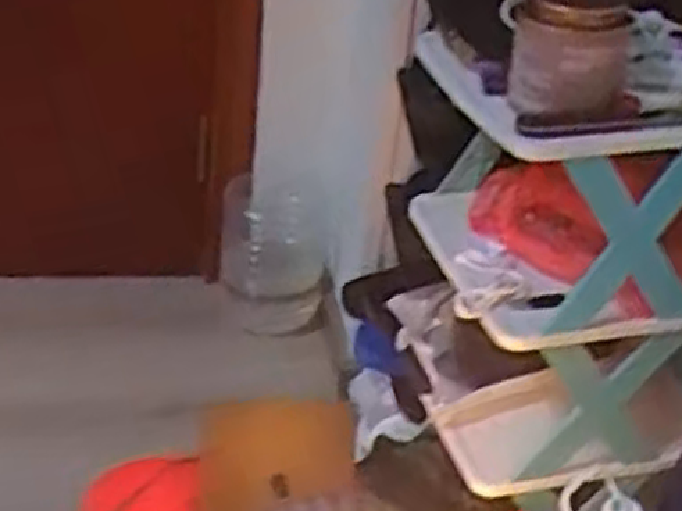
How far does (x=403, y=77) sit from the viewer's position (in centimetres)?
125.5

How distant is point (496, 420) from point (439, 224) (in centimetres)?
19.4

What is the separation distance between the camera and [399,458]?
1178 mm

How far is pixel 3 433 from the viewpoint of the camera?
4.737 ft

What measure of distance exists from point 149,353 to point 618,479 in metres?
0.760

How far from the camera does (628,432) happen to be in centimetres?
96.9

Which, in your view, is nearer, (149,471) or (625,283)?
(625,283)

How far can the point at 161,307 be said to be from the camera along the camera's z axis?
156.5 cm

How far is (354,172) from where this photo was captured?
4.561ft

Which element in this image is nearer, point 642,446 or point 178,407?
point 642,446

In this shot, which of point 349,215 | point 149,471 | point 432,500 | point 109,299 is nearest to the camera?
point 149,471

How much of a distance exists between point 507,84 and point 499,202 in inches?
6.03

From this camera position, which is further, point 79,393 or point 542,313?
point 79,393

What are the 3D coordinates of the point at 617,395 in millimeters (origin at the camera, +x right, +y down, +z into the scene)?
(240, 121, 929)

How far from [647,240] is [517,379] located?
22.7 cm

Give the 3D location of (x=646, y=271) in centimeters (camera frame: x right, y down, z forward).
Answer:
(24.9, 1.3, 86.8)

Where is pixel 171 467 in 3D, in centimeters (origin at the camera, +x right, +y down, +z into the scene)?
(-14.5, 18.1, 93.8)

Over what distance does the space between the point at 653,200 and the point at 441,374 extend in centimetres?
28.3

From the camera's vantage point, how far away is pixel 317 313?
1543mm

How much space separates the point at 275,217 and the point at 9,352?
402 mm

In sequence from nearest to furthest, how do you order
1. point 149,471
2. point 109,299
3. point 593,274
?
point 593,274
point 149,471
point 109,299

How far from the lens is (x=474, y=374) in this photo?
3.318 ft

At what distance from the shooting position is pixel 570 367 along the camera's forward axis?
39.75 inches
